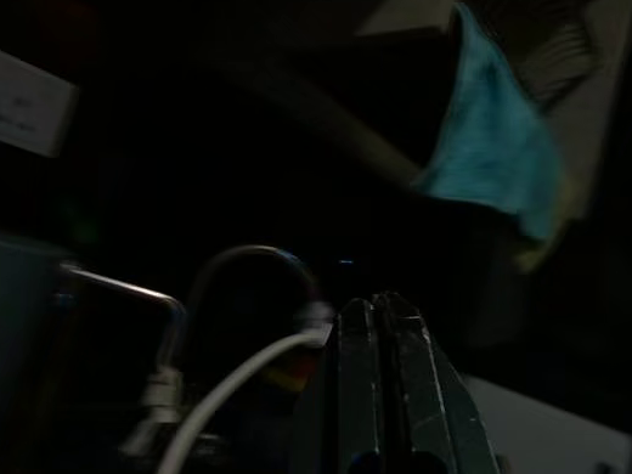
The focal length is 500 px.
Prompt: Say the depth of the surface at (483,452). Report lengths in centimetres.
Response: 6.8 cm

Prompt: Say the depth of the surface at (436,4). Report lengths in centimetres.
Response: 44.9 cm

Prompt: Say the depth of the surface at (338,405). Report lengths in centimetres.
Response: 7.6 cm

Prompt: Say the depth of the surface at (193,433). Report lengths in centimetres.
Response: 46.5 cm

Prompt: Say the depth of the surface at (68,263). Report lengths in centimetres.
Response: 42.5 cm

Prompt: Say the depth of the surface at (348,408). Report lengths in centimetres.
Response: 7.4 cm

